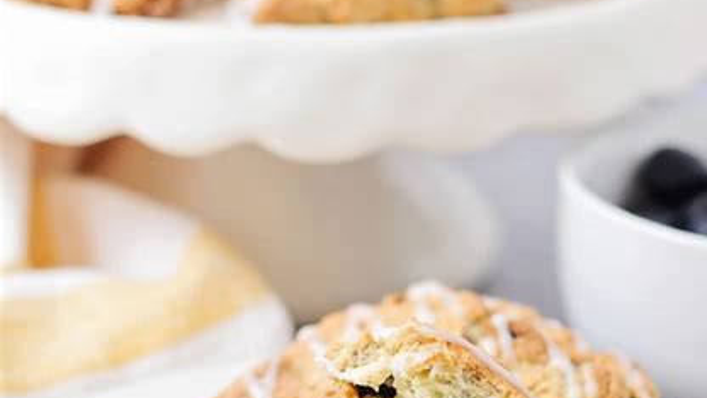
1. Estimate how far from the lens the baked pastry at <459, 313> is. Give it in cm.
I'd say 56.1 centimeters.
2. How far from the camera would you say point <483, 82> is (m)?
About 0.622 meters from the camera.
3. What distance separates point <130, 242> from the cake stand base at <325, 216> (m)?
It comes to 0.061 meters.
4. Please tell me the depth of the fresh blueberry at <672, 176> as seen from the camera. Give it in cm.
Close to 65.6 centimeters.
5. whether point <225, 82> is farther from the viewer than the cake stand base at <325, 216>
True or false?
false
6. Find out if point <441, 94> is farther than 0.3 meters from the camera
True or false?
true
